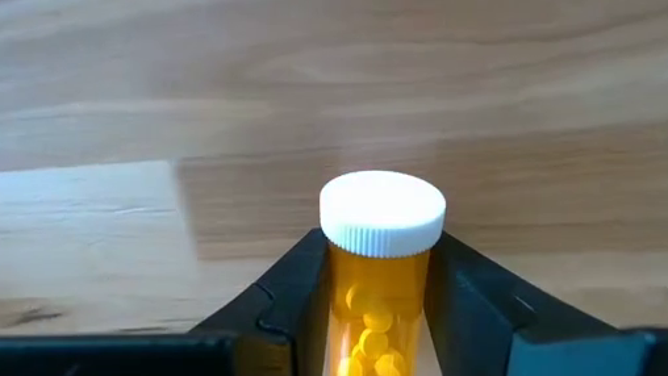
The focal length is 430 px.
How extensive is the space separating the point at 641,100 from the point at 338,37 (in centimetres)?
7.0

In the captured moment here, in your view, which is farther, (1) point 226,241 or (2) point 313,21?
(1) point 226,241

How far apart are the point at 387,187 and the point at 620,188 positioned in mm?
59

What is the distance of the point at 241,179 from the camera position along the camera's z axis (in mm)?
116

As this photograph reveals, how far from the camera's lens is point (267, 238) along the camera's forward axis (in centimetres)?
12.2

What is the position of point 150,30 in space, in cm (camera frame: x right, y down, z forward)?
(-4.5, -3.9, 10.4)

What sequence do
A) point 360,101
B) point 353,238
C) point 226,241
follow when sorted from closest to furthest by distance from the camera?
point 353,238 < point 360,101 < point 226,241

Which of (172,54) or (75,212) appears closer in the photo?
(172,54)

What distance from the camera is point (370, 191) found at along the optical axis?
0.091 meters

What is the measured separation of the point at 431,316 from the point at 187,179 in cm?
7.4

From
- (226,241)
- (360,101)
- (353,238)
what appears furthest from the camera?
(226,241)

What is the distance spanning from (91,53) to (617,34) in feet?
0.411

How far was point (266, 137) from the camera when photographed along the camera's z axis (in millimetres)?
110

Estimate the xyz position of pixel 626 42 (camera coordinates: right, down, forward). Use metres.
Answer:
(0.063, -0.031, 0.089)

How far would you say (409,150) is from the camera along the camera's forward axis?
106 mm

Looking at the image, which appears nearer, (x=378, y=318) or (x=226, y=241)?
(x=378, y=318)

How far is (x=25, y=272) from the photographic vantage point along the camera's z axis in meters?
0.142

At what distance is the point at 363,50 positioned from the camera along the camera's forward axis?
0.098 m

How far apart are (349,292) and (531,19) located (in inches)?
2.79

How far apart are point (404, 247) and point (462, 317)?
16mm

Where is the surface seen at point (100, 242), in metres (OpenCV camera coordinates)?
(-0.072, 0.017, 0.132)

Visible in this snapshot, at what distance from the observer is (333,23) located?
9.7cm

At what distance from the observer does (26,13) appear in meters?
0.107
